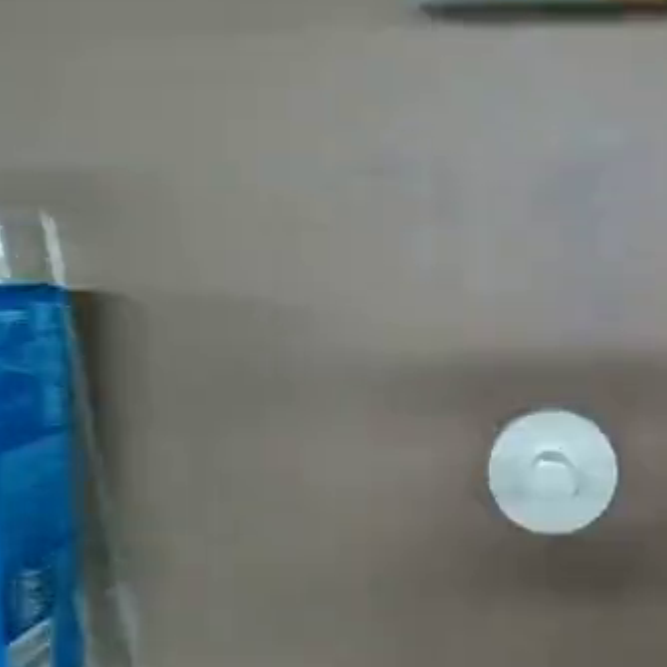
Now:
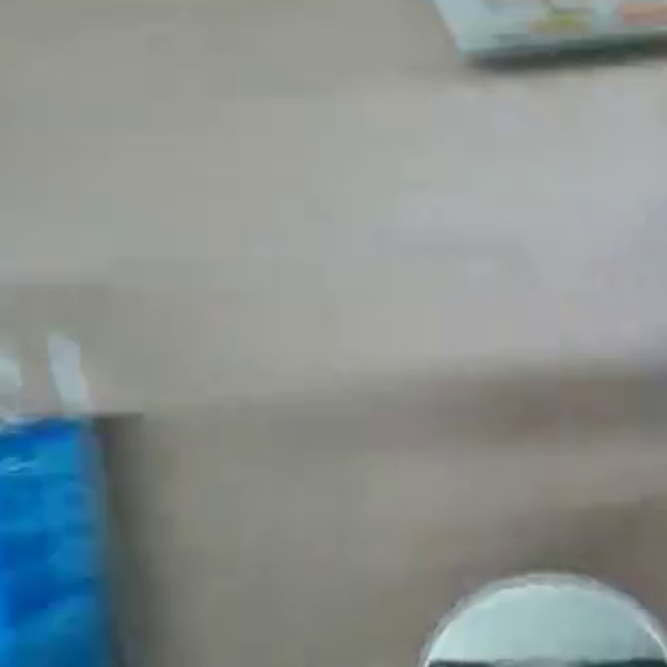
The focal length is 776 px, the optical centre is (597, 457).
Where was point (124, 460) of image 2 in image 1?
[98, 331]
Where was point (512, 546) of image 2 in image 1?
[433, 432]
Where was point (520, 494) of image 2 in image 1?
[442, 387]
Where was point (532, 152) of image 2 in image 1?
[469, 92]
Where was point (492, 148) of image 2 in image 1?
[435, 85]
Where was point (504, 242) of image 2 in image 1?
[440, 167]
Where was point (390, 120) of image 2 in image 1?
[348, 53]
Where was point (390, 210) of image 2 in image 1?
[344, 131]
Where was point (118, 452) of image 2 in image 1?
[94, 324]
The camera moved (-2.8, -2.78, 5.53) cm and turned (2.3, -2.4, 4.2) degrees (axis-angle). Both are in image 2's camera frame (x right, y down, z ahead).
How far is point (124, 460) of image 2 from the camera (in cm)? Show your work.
In image 1: (98, 331)
Lens distortion: small
With the camera's turn undone = (98, 331) rotated by (-2.3, 2.4, -4.2) degrees = (138, 400)
Parallax in y = 400 - 460 = -60 px
Pixels from centre = 400 - 457 = -57 px
Depth = (focal length · move down - pixels from centre · move ahead) / parallax = (776 · (-2.78) - (-57) · 5.53) / (-60) = (-2157.28 - (-315.21)) / (-60) = -1842.07 / (-60) = 30.7 cm
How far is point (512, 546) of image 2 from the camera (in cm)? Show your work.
In image 1: (433, 432)
Lens distortion: small
With the camera's turn undone = (433, 432) rotated by (-2.3, 2.4, -4.2) degrees = (466, 474)
Parallax in y = 474 - 546 = -72 px
Pixels from centre = 474 - 457 = 17 px
Depth = (focal length · move down - pixels from centre · move ahead) / parallax = (776 · (-2.78) - 17 · 5.53) / (-72) = (-2157.28 - 94.01) / (-72) = -2251.29 / (-72) = 31.3 cm
